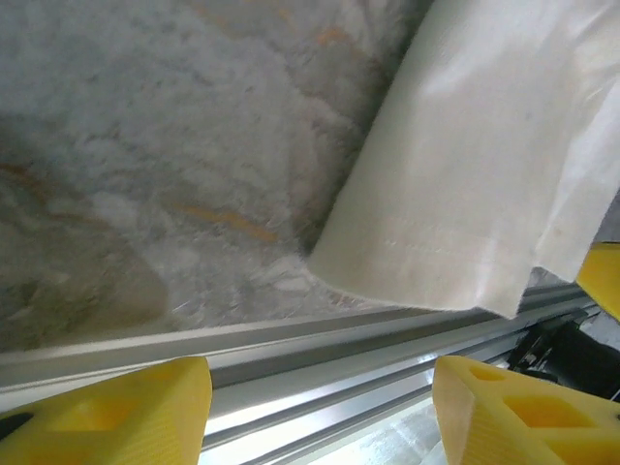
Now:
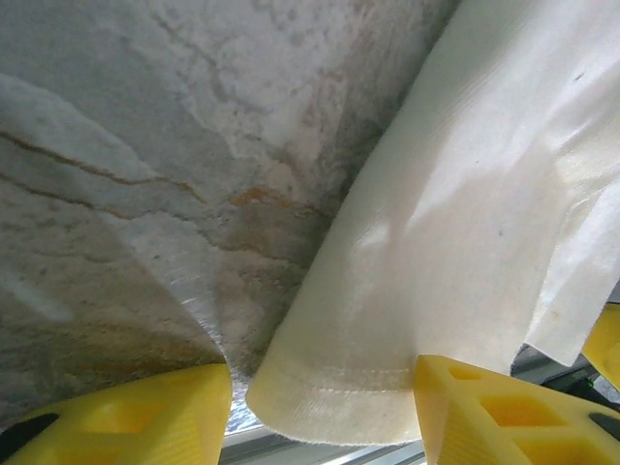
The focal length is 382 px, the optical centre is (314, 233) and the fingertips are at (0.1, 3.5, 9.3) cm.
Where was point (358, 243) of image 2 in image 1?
[420, 89]
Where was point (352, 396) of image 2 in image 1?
[412, 251]
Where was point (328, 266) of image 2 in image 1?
[393, 119]
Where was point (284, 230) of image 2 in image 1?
[352, 83]
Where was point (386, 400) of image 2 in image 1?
[440, 261]
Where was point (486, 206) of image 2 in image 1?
[519, 83]
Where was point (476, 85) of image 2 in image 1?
out of view
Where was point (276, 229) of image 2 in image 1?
[346, 80]
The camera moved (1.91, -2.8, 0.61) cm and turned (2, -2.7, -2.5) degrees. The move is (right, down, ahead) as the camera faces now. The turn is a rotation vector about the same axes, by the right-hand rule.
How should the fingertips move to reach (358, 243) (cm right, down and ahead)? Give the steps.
In image 1: (420, 89)
Lens distortion: small
Without the rotation = (420, 89) rotated by (-2, 2.7, 2.5) degrees = (444, 107)
Parallax in y = 107 - 243 = -136 px
Pixels from centre = 107 - 233 = -126 px
Depth = (focal length * move down - pixels from centre * move ahead) / parallax = (382 * (-2.8) - (-126) * 0.61) / (-136) = (-1069.6 - (-76.86)) / (-136) = -992.74 / (-136) = 7.3 cm
Right of the camera = (x - centre x) * depth / focal length = (358 - 314) * 7.3 / 382 = 0.8 cm
Down from the camera = (y - centre y) * depth / focal length = (243 - 233) * 7.3 / 382 = 0.2 cm
From the fingertips = (right, down, depth) - fingertips = (0.8, 0.2, 7.3) - (0.1, 3.5, 9.3) = (0.7, -3.3, -2.0) cm
Between the fingers? no
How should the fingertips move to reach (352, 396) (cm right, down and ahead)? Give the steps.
In image 1: (412, 251)
Lens distortion: small
Without the rotation = (412, 251) rotated by (-2, 2.7, 2.5) degrees = (431, 269)
Parallax in y = 269 - 396 = -127 px
Pixels from centre = 269 - 233 = 36 px
Depth = (focal length * move down - pixels from centre * move ahead) / parallax = (382 * (-2.8) - 36 * 0.61) / (-127) = (-1069.6 - 21.96) / (-127) = -1091.56 / (-127) = 8.6 cm
Right of the camera = (x - centre x) * depth / focal length = (352 - 314) * 8.6 / 382 = 0.9 cm
Down from the camera = (y - centre y) * depth / focal length = (396 - 233) * 8.6 / 382 = 3.7 cm
From the fingertips = (right, down, depth) - fingertips = (0.9, 3.7, 8.6) - (0.1, 3.5, 9.3) = (0.8, 0.2, -0.7) cm
Between the fingers? yes
